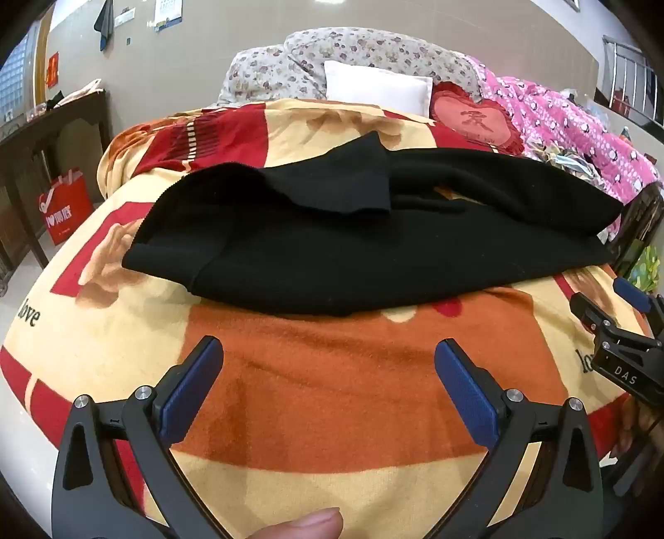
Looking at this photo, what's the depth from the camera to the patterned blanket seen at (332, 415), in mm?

109 millimetres.

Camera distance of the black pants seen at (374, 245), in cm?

18.3 centimetres.

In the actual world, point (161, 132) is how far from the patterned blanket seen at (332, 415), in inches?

18.6 inches.

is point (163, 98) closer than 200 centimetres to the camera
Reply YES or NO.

YES.

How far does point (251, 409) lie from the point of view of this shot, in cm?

10.6 centimetres.

